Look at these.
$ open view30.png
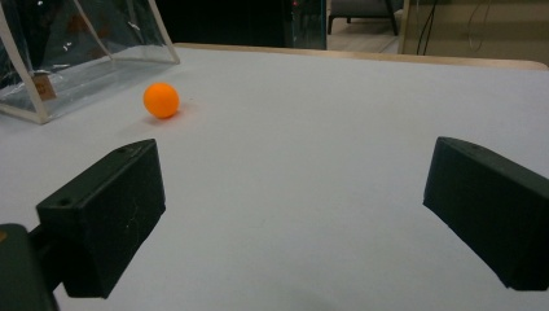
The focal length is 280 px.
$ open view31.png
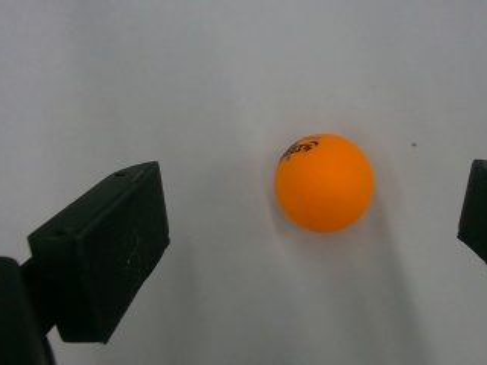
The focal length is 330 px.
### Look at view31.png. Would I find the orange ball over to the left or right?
right

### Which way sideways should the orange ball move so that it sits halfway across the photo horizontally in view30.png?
right

